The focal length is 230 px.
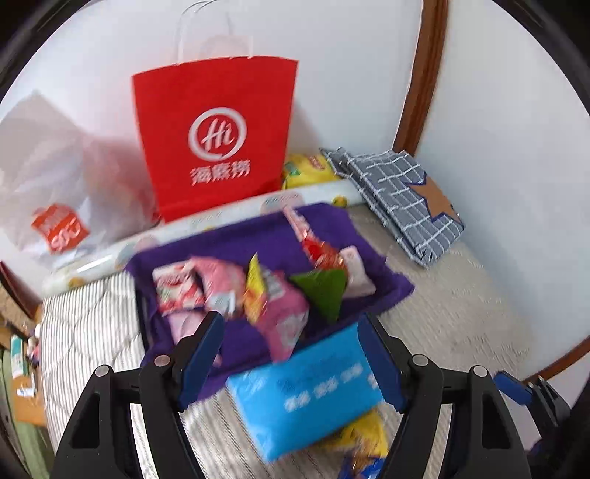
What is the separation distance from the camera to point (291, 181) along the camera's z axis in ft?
1.37

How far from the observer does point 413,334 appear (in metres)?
0.28

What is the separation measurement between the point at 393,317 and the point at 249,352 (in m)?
0.20

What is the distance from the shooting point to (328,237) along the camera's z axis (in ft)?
1.22

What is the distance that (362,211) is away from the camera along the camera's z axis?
1.479ft

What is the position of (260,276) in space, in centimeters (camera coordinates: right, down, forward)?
(-3.0, 2.0, 22.5)

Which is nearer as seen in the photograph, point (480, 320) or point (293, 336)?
point (293, 336)

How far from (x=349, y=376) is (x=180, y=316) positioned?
0.624ft

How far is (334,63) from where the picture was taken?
1.179 feet

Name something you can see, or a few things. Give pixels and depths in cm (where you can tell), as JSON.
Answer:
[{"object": "red paper bag", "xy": [214, 136], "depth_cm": 28.0}, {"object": "rolled sheet", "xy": [207, 221], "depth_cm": 31.9}, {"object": "purple-lined tray", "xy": [391, 284], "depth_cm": 29.0}, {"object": "white plastic bag", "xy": [48, 177]}, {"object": "blue tissue pack", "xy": [310, 391], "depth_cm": 17.1}]

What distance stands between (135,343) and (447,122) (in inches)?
33.00

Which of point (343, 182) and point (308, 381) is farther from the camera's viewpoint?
point (343, 182)

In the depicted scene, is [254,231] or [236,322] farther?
[254,231]

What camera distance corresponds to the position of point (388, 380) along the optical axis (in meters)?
0.07

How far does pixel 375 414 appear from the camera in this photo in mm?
172

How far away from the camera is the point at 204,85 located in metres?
0.21

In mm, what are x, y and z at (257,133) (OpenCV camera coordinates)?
(-50, -185, 305)

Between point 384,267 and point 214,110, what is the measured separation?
0.32 m
